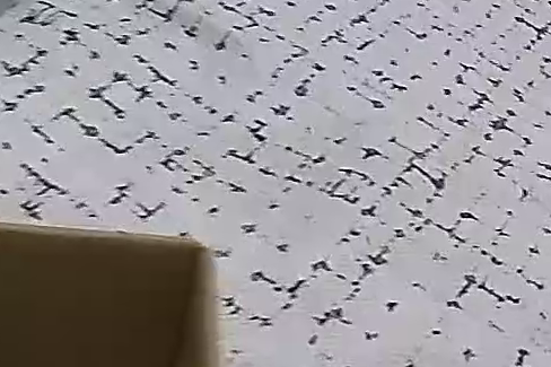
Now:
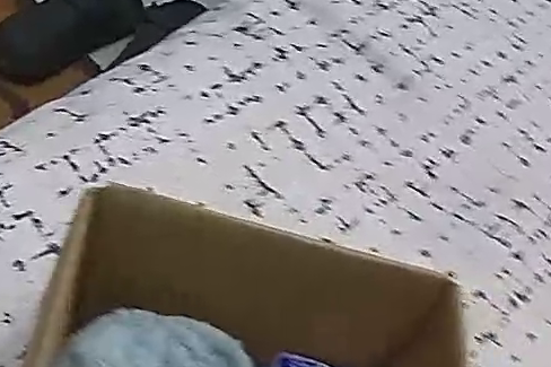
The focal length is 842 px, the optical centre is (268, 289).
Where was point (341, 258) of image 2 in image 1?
[45, 241]
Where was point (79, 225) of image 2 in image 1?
out of view
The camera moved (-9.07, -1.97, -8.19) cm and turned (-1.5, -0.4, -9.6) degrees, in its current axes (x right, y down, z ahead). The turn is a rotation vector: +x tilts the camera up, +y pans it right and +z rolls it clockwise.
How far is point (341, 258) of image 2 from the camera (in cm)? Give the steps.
Match in image 1: (45, 241)
Lens distortion: small
Corrected for the turn = (45, 241) rotated by (1.5, 0.4, 9.6) degrees = (64, 183)
Disparity in x = 64 - 341 = -277 px
Pixels from centre = 64 - 268 = -204 px
Depth = (focal length * move right - pixels from centre * move ahead) / disparity = (842 * (-9.07) - (-204) * (-8.19)) / (-277) = (-7636.94 - 1670.76) / (-277) = -9307.7 / (-277) = 33.6 cm
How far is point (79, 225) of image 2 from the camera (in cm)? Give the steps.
Match in image 1: out of view, so can't triangulate
Estimated depth ≈ 30.0 cm
